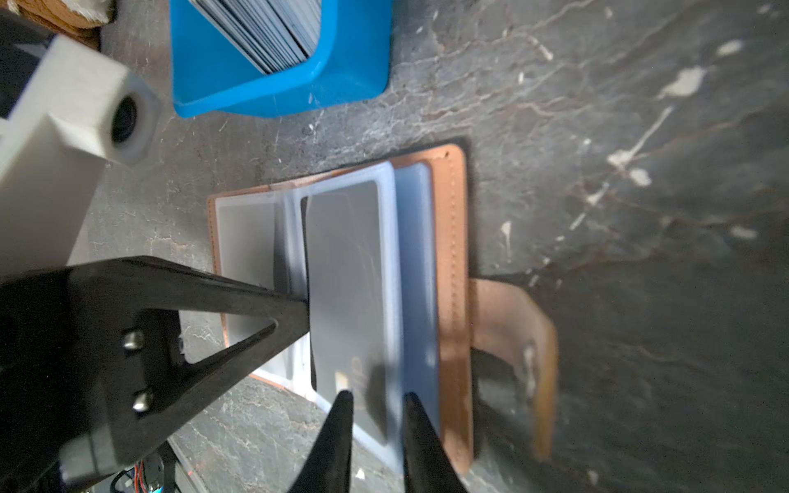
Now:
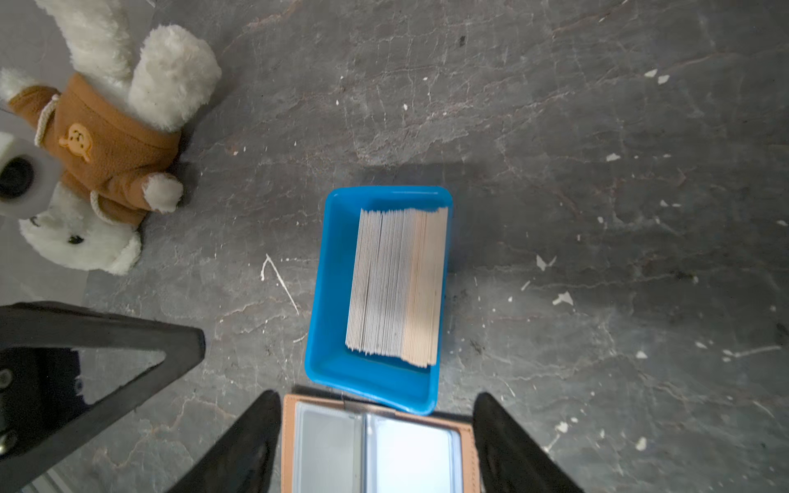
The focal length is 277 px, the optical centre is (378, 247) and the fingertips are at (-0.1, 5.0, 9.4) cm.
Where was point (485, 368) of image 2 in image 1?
[486, 30]
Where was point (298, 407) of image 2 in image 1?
[218, 205]
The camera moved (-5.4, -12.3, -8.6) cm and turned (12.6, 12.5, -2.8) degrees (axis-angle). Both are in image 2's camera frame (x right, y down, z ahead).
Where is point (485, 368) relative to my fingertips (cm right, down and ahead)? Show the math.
Match in image 1: (486, 30)
Lens distortion: small
Corrected for the turn = (486, 30) rotated by (-12.6, -12.5, 2.8) degrees = (419, 127)
Disparity in y = 127 − 368 = -241 px
Pixels from centre = 127 − 247 = -120 px
Depth = (focal length × move down − pixels from centre × move ahead) ÷ disparity = (277 × (-12.3) − (-120) × (-8.6)) ÷ (-241) = (-3407.1 − 1032) ÷ (-241) = -4439.1 ÷ (-241) = 18.4 cm
Right of the camera ≈ 7.2 cm
Down from the camera ≈ 7.6 cm
Offset = (right, down, depth) − fingertips = (7.2, 7.6, 18.4) − (-0.1, 5.0, 9.4) = (7.3, 2.6, 9.0) cm
If I closed now, would that point be between the fingertips? no
